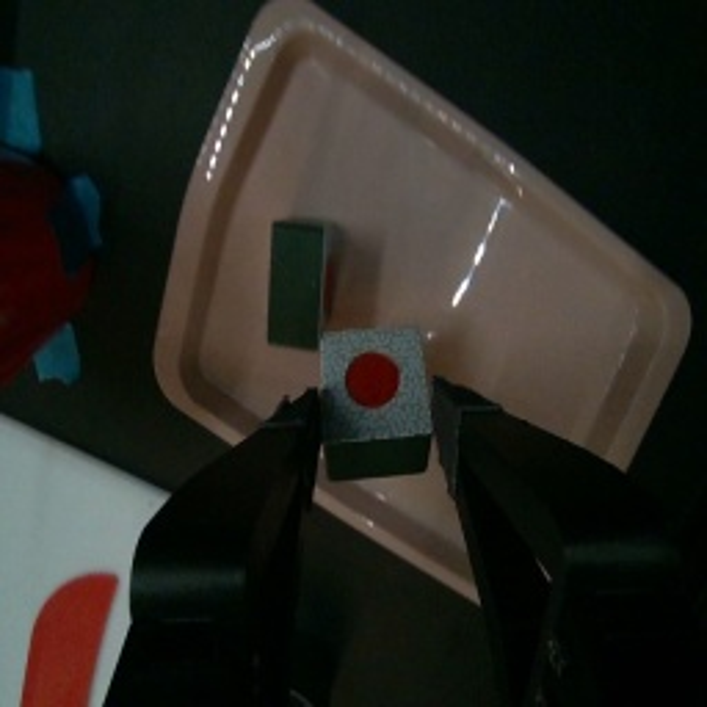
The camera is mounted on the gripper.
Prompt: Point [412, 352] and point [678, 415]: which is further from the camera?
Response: point [678, 415]

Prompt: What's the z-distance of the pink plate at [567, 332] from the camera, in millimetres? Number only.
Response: 204

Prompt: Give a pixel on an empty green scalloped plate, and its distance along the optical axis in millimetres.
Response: Not visible

